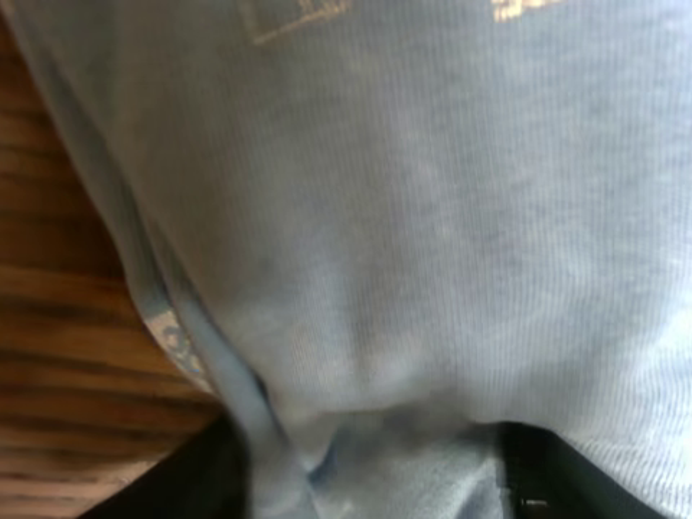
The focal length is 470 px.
camera-to-point at (46, 462) distance:
9cm.
the point at (32, 477) camera depth:
9cm.
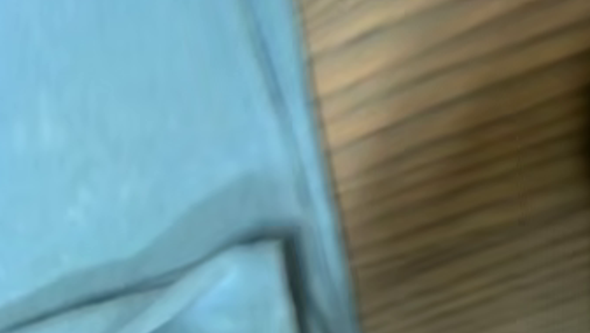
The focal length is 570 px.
camera-to-point at (552, 109) distance:
16cm.
the point at (76, 86) camera depth:
19cm.
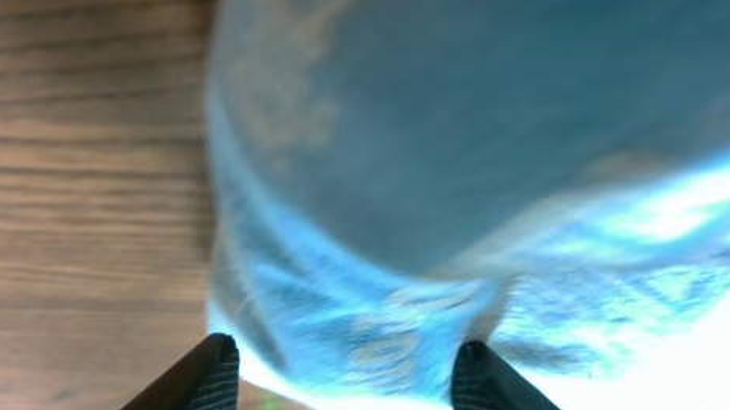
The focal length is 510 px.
camera-to-point at (172, 194) distance:
11cm.
the point at (545, 60) camera depth:
7cm.
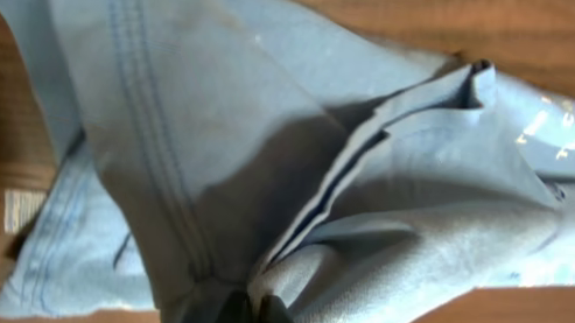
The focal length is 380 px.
camera-to-point at (226, 158) distance:
16cm.
the point at (205, 67) camera depth:
15cm.
